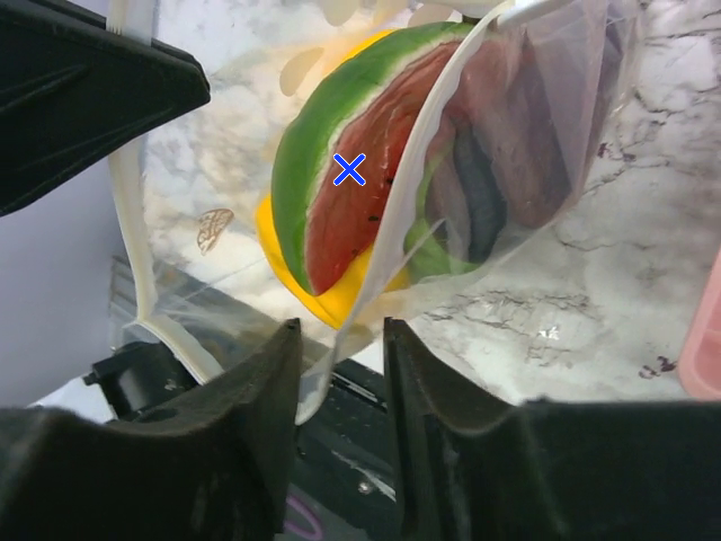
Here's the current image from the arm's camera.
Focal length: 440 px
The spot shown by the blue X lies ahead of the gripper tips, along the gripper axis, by 5.9 centimeters.
